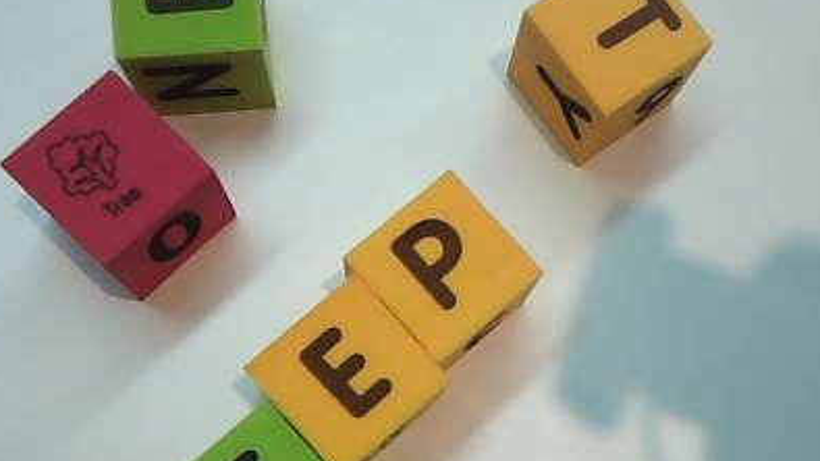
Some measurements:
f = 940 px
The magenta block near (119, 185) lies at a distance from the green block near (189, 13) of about 7 cm.
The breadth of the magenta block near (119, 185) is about 7 cm.
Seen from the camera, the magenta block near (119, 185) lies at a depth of 32 cm.
